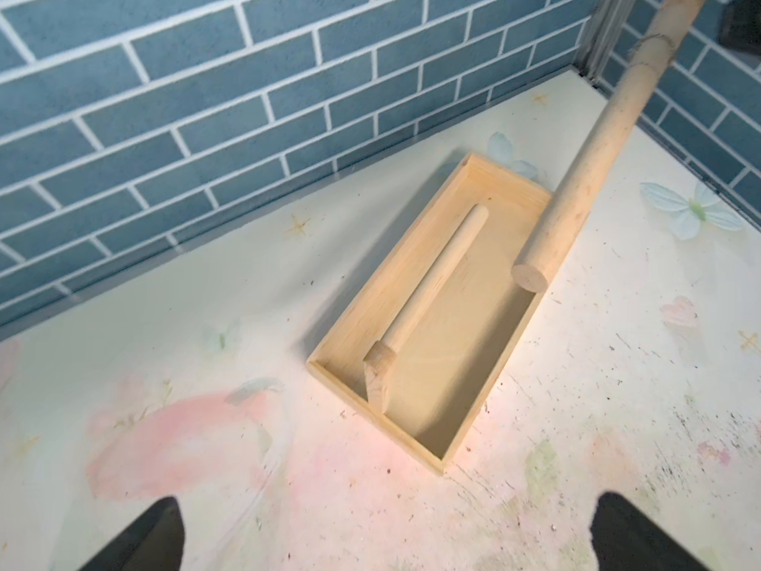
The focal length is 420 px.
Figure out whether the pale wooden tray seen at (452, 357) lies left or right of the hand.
Right
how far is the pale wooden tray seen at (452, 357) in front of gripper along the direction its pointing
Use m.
About 0.269 m
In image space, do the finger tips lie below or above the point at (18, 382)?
Below
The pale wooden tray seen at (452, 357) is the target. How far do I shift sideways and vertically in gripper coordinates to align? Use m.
Right: 0.065 m, then down: 0.177 m
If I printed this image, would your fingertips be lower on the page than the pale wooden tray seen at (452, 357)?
Yes
